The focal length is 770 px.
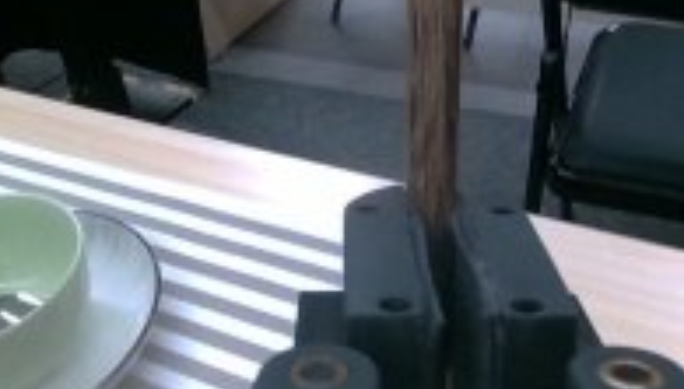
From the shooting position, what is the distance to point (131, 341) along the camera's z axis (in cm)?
41.5

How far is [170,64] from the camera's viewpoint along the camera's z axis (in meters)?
1.67

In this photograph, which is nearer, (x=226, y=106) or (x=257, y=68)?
(x=226, y=106)

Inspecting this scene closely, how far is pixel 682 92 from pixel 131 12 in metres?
1.13

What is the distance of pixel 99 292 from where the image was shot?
1.498ft

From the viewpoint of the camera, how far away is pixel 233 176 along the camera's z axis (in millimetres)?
547

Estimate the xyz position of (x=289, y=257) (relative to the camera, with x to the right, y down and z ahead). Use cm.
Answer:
(-3.2, 3.9, 47.2)

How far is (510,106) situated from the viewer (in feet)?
5.73

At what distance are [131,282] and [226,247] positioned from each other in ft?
0.21

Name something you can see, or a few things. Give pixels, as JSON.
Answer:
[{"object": "thin wooden stick", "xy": [433, 12]}]

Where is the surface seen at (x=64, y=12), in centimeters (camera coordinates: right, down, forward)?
(-59.9, -39.5, 166.6)

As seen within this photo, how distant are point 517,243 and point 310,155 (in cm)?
158.2

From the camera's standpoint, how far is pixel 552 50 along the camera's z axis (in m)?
0.89

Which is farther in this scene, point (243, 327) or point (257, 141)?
point (257, 141)

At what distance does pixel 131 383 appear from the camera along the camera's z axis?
0.41 meters

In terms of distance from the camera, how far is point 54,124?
0.63m

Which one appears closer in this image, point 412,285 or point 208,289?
point 412,285

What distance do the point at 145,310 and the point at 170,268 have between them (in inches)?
2.25
